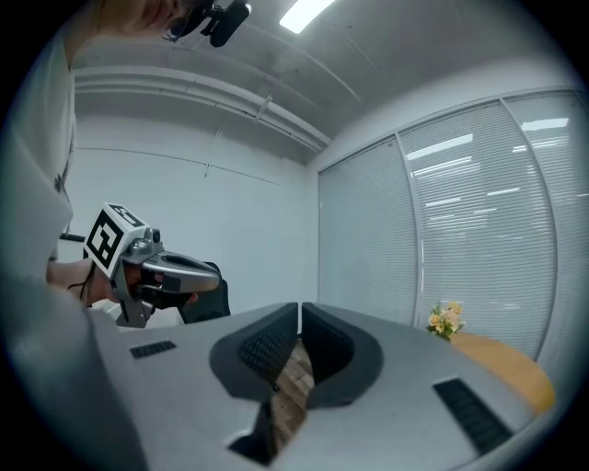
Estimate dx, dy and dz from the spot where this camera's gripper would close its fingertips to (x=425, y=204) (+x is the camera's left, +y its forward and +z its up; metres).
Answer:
(-0.958, 0.697, 0.268)

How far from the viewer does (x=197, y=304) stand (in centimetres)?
87.3

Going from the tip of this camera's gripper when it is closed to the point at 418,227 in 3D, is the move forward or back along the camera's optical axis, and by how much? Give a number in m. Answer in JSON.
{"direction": "forward", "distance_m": 0.738}

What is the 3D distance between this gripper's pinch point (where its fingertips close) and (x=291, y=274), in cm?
163.9

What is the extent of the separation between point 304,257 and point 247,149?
157.6cm

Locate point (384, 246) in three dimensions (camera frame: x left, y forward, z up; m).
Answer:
(-0.735, 1.065, -0.107)

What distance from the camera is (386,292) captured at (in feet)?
3.262

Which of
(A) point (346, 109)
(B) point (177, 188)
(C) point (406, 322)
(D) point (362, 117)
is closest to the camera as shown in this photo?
(C) point (406, 322)

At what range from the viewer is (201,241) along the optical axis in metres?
1.175

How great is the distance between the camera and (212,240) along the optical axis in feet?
4.045

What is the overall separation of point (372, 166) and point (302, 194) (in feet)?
3.291

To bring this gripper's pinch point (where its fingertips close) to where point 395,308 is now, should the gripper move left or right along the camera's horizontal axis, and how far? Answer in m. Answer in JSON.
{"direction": "right", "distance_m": 0.798}

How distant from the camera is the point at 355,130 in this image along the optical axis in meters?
1.344

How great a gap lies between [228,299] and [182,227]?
832 millimetres

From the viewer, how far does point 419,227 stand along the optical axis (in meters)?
0.839

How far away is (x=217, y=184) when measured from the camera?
1311 millimetres

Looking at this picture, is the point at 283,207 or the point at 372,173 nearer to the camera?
the point at 372,173

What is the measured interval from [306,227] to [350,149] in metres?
1.129

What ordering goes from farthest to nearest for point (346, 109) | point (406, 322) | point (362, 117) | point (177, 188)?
point (346, 109) > point (362, 117) > point (177, 188) > point (406, 322)

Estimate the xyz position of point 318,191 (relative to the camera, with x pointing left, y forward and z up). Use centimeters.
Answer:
(-28.3, 178.5, 55.4)

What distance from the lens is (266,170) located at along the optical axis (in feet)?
5.451

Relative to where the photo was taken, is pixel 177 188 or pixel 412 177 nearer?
pixel 412 177

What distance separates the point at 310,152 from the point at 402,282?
2.075 meters

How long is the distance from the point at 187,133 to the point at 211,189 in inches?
30.62

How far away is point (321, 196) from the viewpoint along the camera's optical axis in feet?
5.724

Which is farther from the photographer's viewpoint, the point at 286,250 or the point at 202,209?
the point at 286,250

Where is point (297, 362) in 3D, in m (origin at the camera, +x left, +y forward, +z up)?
(-0.002, 1.205, -1.433)
